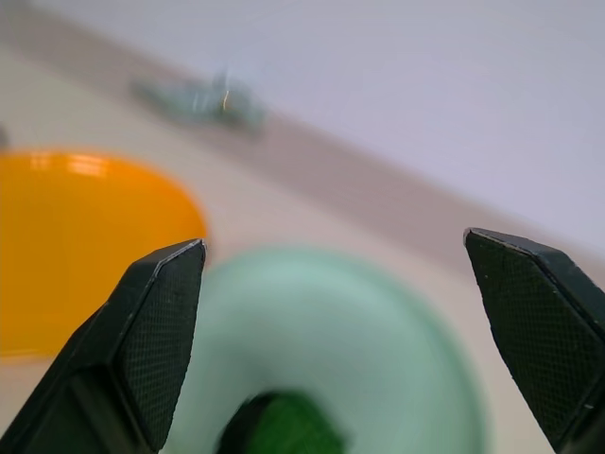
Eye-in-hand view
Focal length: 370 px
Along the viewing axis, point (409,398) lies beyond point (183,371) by 14.6 cm.
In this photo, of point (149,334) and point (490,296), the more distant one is point (490,296).
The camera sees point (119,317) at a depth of 6.2 cm.
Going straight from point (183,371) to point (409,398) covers 18.9 cm.
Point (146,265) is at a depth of 7.4 cm.
